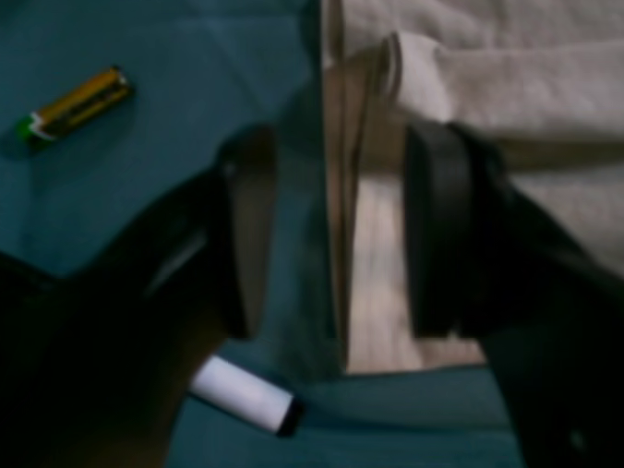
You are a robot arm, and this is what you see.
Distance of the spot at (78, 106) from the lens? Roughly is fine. 22 centimetres.
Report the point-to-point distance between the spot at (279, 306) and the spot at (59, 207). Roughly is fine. 11 centimetres.
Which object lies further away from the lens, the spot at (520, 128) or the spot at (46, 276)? The spot at (46, 276).
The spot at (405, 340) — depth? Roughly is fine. 21 centimetres.
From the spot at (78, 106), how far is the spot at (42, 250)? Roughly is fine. 7 centimetres.
